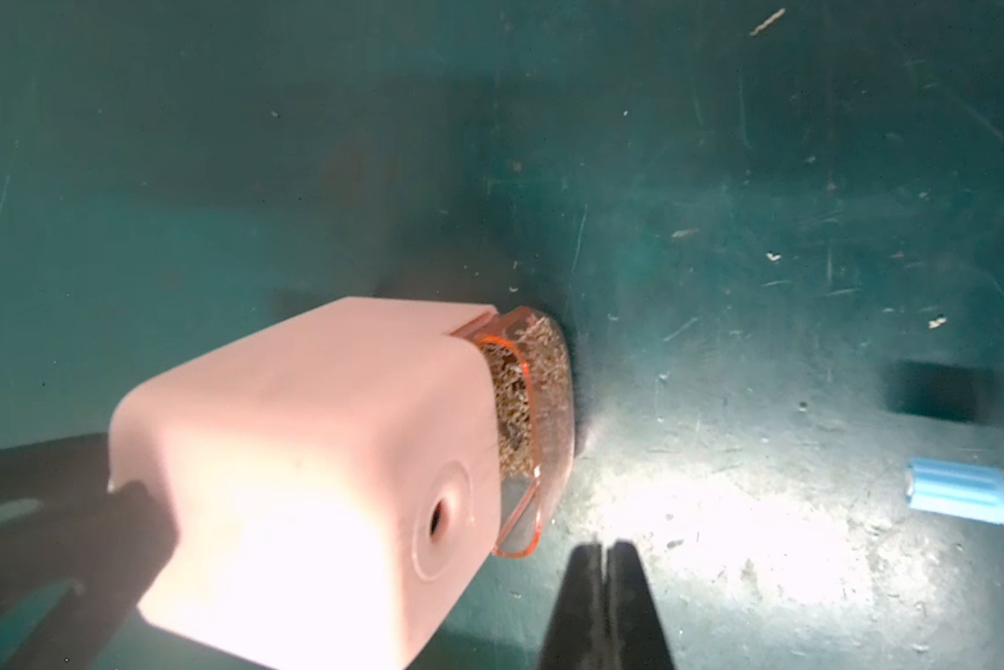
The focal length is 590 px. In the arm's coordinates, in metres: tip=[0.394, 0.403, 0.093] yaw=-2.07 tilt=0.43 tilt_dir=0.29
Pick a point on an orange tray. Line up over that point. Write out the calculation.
Orange tray: pixel (526, 422)
Where the gripper would land: (667, 400)
Offset right in the picture ≈ -0.031 m
Offset up in the picture ≈ 0.001 m
Picture right, in the arm's axes = (cos(yaw), sin(yaw)) = (cos(-2.07), sin(-2.07)) = (-0.479, -0.878)
Picture up, in the arm's axes = (-sin(yaw), cos(yaw)) = (0.878, -0.479)
Move = offset right × picture right + offset up × picture up = -0.031 × (-0.479, -0.878) + 0.001 × (0.878, -0.479) = (0.016, 0.027) m
Target = tip + move = (0.394, 0.403) + (0.016, 0.027) = (0.410, 0.430) m
Length of the move = √(0.016² + 0.027²) = 0.031 m
Already lined up (within 0.02 m)? 0.031 ≥ 0.02, so no
